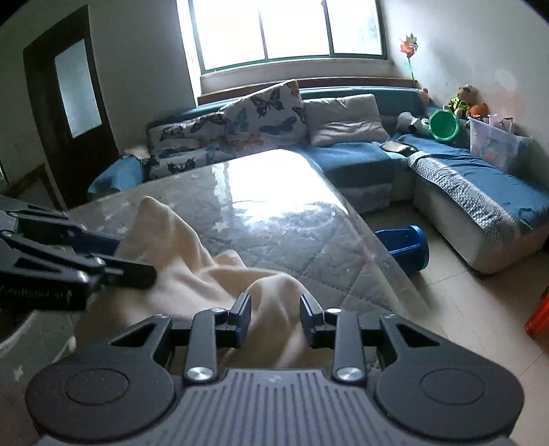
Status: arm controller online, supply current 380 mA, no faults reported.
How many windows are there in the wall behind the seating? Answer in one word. One
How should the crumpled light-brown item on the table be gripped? Close the fingers gently on a raised fold, so that it isn't squashed or torn.
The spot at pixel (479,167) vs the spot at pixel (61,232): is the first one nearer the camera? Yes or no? No
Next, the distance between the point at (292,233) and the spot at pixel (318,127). 1.63 meters
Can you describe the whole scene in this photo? A black gripper is over a dark grey tabletop, with a crumpled light-brown item between its fingers. Behind the table are a window and low seating with blue covers and patterned cushions. A light tiled floor shows on the right.
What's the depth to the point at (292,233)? 0.31 meters
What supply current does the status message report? 380 mA
